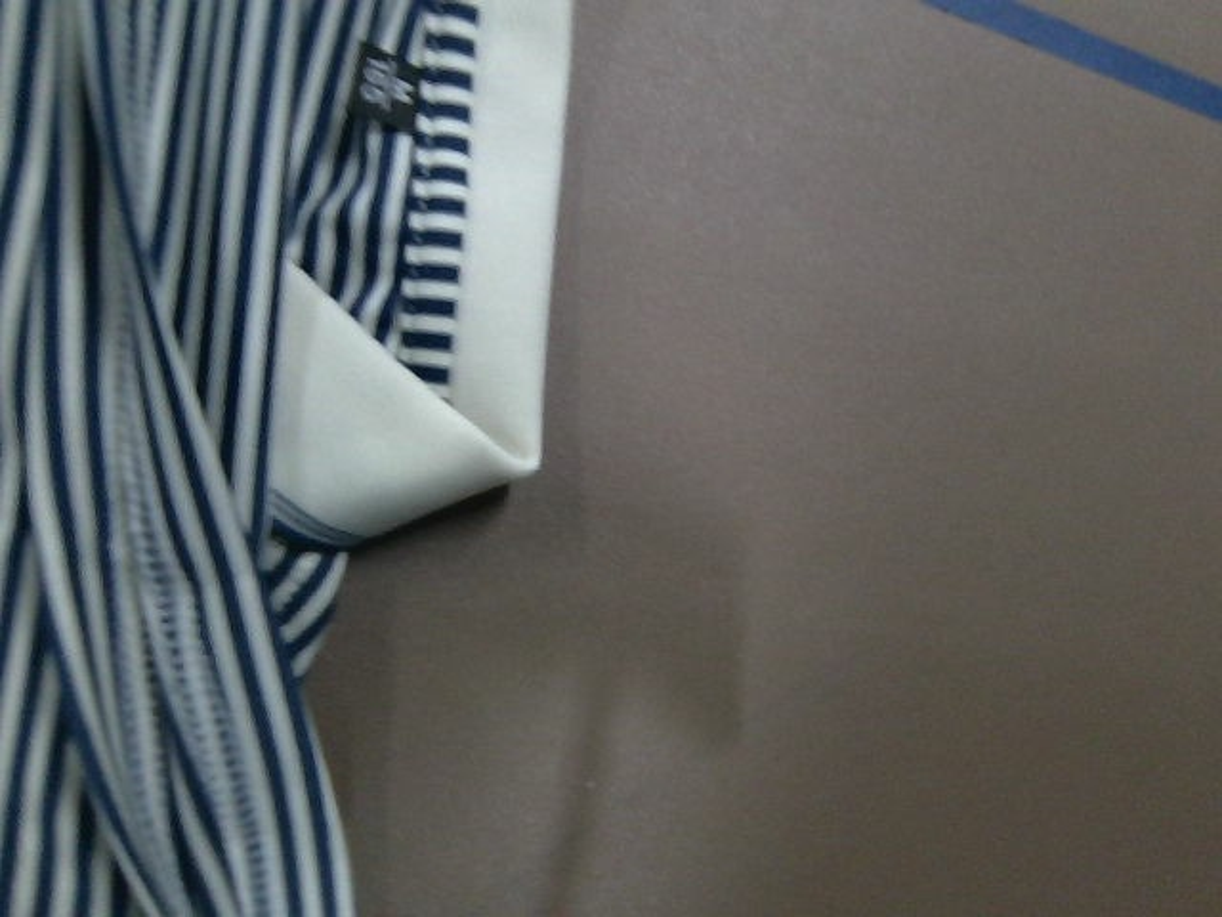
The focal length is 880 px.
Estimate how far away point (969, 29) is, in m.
0.22
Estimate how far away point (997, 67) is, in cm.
22.5
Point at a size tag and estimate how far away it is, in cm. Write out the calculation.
Position in the image: (388, 81)
Opposite edges: (379, 122), (393, 56)
Size in pixels = √((393 - 379)² + (122 - 56)²) = 67 px
Actual size ≈ 1.3 cm
Depth = focal length × actual size / size in pixels = 880 × 1.3 / 67 = 17.1 cm
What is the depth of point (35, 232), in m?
0.15
